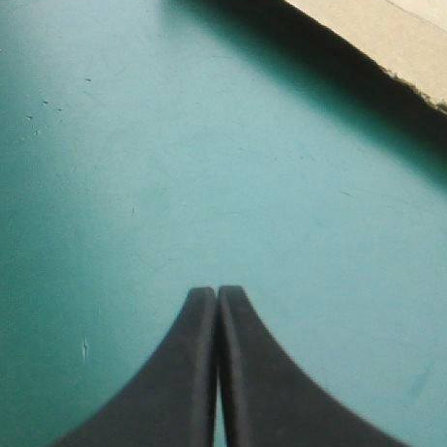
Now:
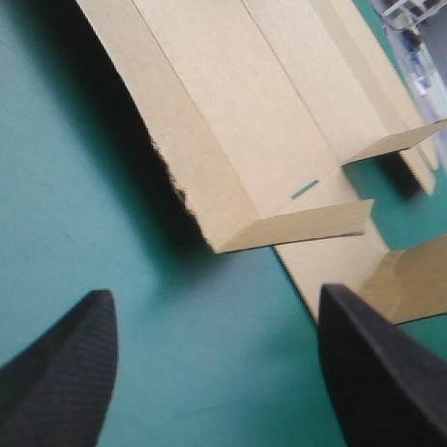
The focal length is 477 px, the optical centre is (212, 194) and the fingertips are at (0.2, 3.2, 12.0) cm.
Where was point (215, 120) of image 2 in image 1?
[445, 18]
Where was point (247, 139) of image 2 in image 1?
out of view
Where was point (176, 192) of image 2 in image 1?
[436, 107]
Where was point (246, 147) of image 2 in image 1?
out of view
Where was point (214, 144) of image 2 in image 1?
out of view
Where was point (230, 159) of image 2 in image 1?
out of view
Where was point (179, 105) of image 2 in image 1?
[398, 24]
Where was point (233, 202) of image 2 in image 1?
out of view
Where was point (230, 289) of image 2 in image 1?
out of view
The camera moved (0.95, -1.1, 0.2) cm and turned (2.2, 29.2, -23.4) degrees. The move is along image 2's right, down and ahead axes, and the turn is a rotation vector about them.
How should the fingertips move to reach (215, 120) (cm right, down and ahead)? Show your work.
Same point in image 1: (445, 18)
Lens distortion: small, but there's too little parallax to triangulate reliably
Depth by eye ~ 35.6 cm
Right of the camera = (x - centre x) * depth / focal length = (215 - 212) * 35.6 / 477 = 0.2 cm
Down from the camera = (y - centre y) * depth / focal length = (120 - 194) * 35.6 / 477 = -5.5 cm
From the fingertips = (right, down, depth) - fingertips = (0.2, -5.5, 35.6) - (0.2, 3.2, 12.0) = (0.0, -8.7, 23.6) cm
If I closed now, would that point be between the fingertips? no
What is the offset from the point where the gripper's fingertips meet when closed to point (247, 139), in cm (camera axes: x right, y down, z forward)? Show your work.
Same point in image 1: out of view, so can't triangulate
Depth by eye ~ 37.7 cm
Right of the camera = (x - centre x) * depth / focal length = (247 - 212) * 37.7 / 477 = 2.8 cm
Down from the camera = (y - centre y) * depth / focal length = (139 - 194) * 37.7 / 477 = -4.3 cm
From the fingertips = (right, down, depth) - fingertips = (2.8, -4.3, 37.7) - (0.2, 3.2, 12.0) = (2.6, -7.5, 25.7) cm
If I closed now, would that point be between the fingertips? no
